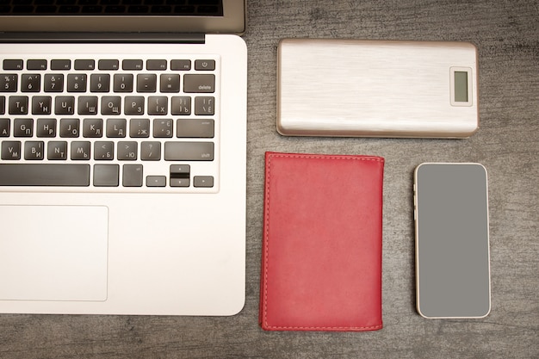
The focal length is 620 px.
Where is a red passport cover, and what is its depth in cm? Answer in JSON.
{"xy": [321, 244], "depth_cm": 50.6}
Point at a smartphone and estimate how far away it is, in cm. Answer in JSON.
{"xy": [451, 240], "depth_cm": 51.0}
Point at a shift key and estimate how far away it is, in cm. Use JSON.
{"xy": [188, 151], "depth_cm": 49.5}
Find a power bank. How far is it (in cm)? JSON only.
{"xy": [377, 89], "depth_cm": 50.6}
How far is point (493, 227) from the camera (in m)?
0.527
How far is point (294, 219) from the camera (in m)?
0.508
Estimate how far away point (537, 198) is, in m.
0.529
